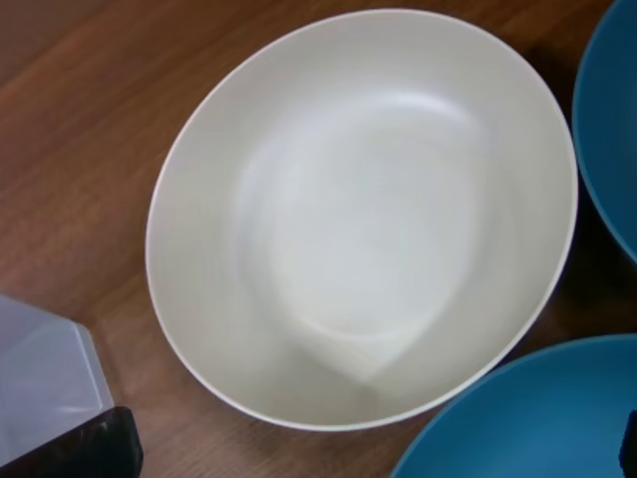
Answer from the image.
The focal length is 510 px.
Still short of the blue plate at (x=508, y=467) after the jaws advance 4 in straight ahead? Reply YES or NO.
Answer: NO.
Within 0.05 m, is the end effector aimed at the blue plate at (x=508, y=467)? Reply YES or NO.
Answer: NO.
